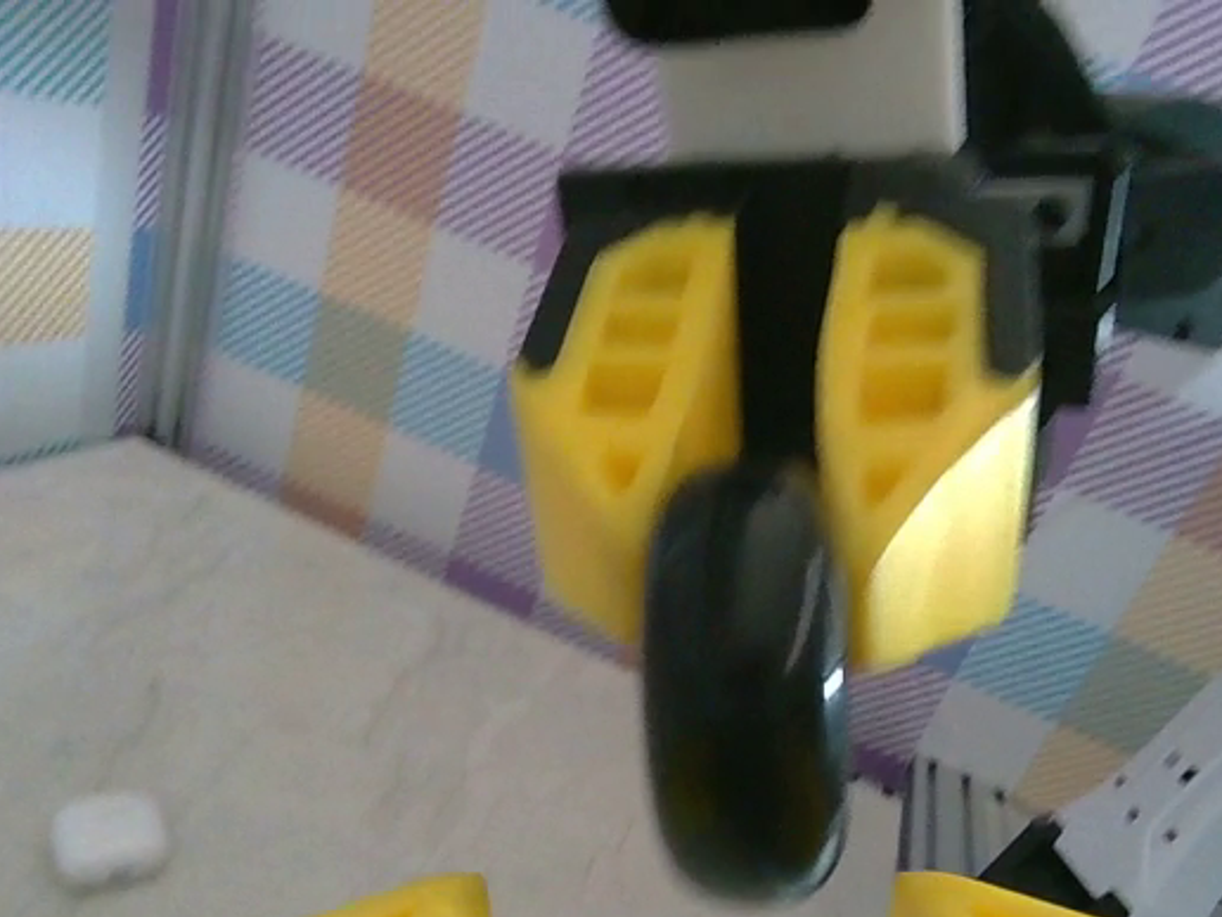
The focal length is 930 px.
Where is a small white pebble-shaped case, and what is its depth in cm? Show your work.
Pixel: (110, 839)
Opposite edges: (104, 796), (114, 885)
Apparent size = sqrt((114 - 104)^2 + (885 - 796)^2) = 90 px
Real size: about 4.2 cm
Depth = focal length * real size / apparent size = 930 * 4.2 / 90 = 43.4 cm
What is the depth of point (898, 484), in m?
0.102
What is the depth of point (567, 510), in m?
0.116
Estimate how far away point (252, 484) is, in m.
0.869
